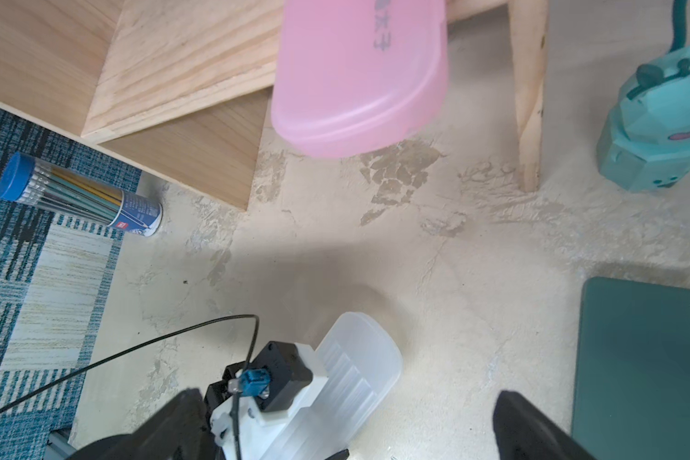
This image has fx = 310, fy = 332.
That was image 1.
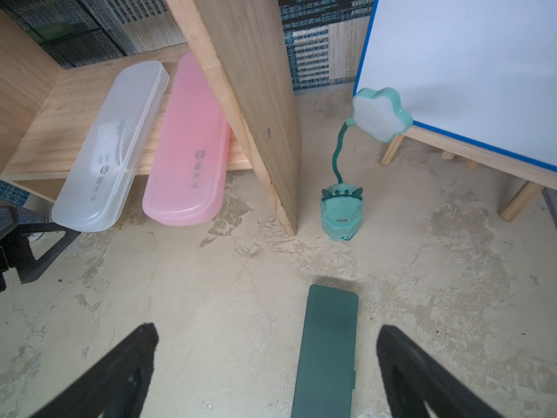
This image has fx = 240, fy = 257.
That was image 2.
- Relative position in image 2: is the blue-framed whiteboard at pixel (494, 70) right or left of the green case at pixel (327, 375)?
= right
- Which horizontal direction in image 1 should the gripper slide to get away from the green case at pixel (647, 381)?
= left
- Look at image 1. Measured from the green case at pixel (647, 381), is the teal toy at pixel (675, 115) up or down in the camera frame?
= up
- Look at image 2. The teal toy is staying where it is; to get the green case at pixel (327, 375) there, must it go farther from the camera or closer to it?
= closer
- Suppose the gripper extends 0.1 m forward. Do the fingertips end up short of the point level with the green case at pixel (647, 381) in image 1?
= No
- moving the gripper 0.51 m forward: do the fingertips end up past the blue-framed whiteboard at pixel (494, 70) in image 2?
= Yes
